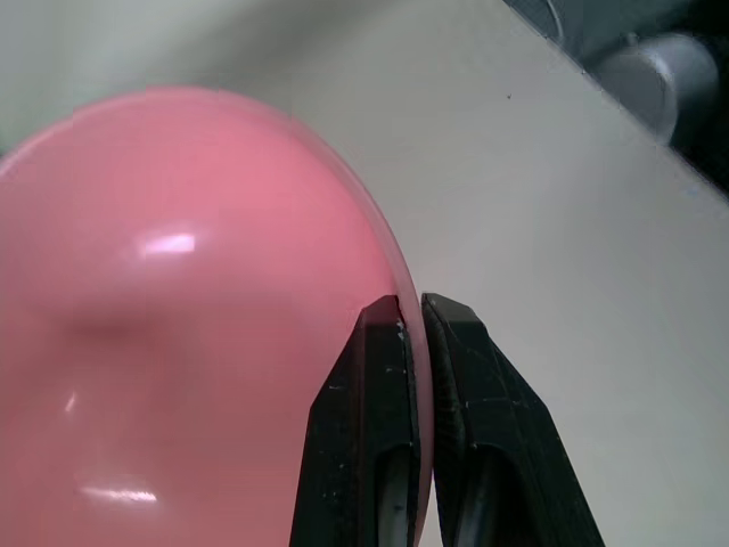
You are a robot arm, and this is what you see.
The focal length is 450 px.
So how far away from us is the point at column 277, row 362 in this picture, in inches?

about 5.0 inches

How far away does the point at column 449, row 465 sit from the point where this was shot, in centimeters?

about 6.5 centimeters

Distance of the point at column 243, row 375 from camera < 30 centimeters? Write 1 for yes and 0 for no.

1

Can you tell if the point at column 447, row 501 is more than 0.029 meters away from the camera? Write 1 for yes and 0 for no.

1

